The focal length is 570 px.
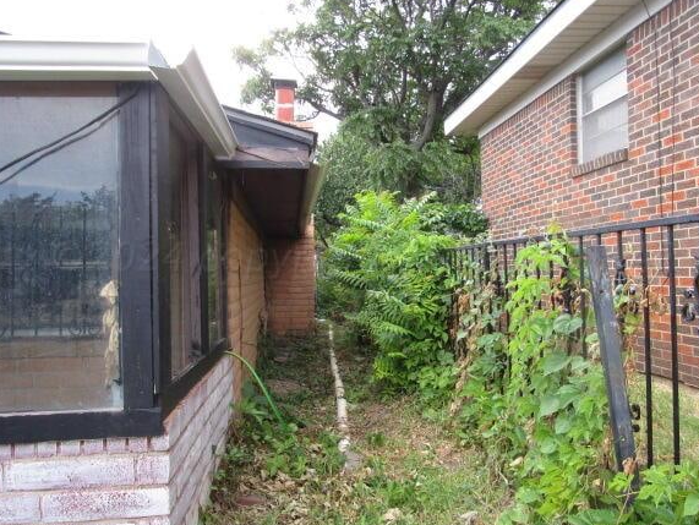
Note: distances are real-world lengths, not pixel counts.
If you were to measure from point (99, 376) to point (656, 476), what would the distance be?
6.43 ft

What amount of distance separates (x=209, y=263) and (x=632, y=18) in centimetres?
401

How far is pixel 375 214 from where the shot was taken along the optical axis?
6.21 m

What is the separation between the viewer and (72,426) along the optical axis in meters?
2.16

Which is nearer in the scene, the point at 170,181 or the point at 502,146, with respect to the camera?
the point at 170,181

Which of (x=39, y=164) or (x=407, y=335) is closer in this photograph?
(x=39, y=164)

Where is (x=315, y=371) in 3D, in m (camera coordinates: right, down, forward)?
(-0.44, 1.39, 7.35)

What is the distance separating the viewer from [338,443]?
13.6 feet

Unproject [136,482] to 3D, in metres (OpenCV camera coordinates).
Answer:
(-0.81, 0.84, 2.20)

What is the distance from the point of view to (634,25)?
472 centimetres

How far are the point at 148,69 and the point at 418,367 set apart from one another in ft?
12.7

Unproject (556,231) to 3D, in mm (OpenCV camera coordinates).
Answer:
(915, -135, 2509)

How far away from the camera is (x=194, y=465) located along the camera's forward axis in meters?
2.77

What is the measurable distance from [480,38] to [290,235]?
1001 centimetres

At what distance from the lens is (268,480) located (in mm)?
3575

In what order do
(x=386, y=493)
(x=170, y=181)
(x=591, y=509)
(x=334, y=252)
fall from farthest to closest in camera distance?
(x=334, y=252)
(x=386, y=493)
(x=170, y=181)
(x=591, y=509)

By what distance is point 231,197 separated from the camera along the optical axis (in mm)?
4704

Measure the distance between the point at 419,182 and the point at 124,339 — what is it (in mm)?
15040

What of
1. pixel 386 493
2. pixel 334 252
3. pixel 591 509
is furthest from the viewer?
pixel 334 252

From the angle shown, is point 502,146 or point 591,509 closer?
point 591,509

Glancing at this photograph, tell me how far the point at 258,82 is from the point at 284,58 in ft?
4.40

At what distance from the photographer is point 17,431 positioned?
214cm

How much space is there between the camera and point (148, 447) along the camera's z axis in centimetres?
221
